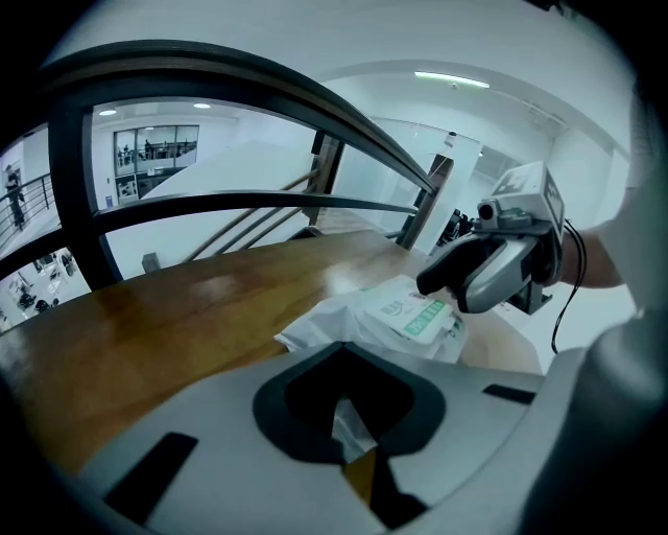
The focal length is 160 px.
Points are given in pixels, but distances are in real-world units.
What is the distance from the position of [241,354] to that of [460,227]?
4975 mm

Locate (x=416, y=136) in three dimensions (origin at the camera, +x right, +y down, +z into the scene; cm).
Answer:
(160.9, -257.2, 243.3)

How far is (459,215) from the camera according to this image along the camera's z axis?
3681 mm

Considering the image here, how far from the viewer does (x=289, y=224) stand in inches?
81.85

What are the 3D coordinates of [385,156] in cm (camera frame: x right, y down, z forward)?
(16.1, -35.5, 44.5)

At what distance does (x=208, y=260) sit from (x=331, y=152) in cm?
217.4

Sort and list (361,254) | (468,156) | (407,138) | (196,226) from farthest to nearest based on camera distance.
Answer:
(407,138), (468,156), (196,226), (361,254)

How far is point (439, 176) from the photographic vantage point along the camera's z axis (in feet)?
3.403

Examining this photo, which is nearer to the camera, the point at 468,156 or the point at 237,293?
the point at 237,293

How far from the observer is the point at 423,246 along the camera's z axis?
298.5 cm

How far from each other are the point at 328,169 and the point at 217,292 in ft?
7.337

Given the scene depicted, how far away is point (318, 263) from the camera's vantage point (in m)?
0.241

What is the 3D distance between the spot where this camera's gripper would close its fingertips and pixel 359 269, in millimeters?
170

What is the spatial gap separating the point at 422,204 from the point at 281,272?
1215 millimetres

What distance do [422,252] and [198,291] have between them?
3.431 m

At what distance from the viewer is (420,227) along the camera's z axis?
4.194ft

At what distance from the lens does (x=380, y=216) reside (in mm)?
3544

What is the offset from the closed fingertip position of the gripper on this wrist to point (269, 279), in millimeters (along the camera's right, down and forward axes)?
(-88, -35, 69)

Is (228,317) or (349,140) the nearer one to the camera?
(228,317)

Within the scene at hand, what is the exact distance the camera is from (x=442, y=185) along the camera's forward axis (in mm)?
1061

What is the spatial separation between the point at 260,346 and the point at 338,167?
411.7 cm

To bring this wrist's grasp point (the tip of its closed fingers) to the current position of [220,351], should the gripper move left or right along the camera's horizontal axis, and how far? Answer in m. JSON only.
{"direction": "left", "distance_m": 0.101}

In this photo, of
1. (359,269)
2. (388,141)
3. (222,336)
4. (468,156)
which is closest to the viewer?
(222,336)

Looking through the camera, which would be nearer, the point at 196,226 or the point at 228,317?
the point at 228,317

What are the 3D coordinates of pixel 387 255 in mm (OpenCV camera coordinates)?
(123, -21, 369)

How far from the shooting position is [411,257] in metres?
0.421
